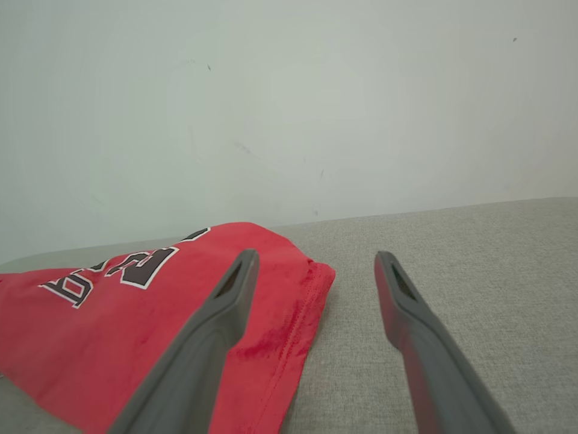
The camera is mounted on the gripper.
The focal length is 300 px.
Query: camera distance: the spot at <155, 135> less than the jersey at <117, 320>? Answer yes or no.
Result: no
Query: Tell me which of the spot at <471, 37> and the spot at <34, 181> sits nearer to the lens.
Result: the spot at <471, 37>
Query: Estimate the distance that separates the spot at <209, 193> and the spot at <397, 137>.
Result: approximately 0.370 metres
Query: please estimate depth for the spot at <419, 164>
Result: approximately 0.505 metres
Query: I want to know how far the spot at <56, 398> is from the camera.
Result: approximately 0.206 metres
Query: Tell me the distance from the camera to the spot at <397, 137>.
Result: approximately 0.491 metres
